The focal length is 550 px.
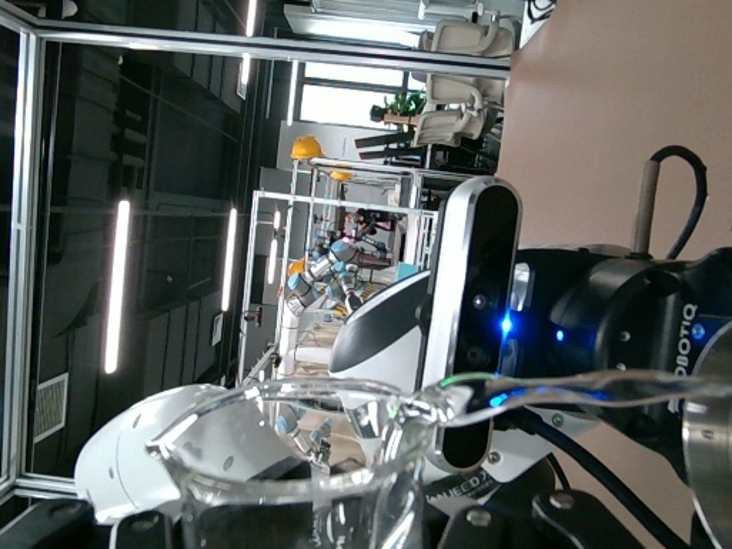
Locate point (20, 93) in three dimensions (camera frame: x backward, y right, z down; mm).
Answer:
(-1278, -818, -429)

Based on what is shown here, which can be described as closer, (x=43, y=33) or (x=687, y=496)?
(x=687, y=496)

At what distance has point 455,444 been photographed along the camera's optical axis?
22.0 cm

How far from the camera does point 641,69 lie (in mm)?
596

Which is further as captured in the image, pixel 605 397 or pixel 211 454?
pixel 605 397

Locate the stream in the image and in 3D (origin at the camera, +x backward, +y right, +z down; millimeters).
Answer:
[585, 390], at (-183, 72, 38)

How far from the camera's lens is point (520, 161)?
109.9 centimetres

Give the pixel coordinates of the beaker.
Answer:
(317,489)

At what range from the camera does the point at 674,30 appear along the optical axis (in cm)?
53.4

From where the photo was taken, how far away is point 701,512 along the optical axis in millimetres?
161

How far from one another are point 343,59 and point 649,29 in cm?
80.7

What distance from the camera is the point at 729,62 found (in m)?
0.44

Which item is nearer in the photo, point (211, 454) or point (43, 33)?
point (211, 454)

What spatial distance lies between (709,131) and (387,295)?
0.34m

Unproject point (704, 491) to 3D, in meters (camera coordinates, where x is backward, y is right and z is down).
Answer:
(-0.161, 0.098, 0.063)

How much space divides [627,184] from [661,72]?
119 mm

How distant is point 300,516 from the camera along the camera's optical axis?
0.10m

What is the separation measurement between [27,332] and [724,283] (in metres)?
1.55

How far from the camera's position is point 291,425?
14.7cm
